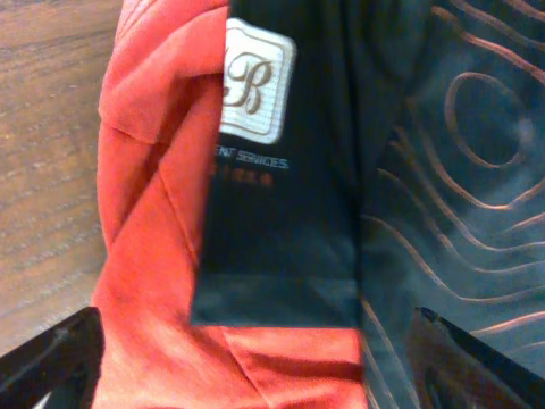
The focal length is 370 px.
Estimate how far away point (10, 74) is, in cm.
13.0
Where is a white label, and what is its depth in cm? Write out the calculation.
Position in the image: (259, 50)
Endpoints: (251, 140), (261, 29)
Apparent size = sqrt((261 - 251)**2 + (140 - 29)**2) = 111 px
Actual size ~ 3.7 cm
Distance = focal length * actual size / apparent size = 370 * 3.7 / 111 = 12.3 cm
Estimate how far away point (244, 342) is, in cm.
12.5
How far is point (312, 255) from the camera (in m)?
0.13
